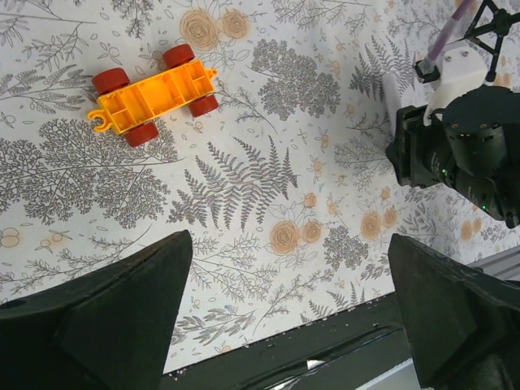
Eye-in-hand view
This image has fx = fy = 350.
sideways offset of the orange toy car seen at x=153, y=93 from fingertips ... 123 mm to the left.
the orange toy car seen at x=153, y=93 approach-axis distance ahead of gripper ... 185 mm.
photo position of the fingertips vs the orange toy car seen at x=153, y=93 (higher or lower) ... Lower.
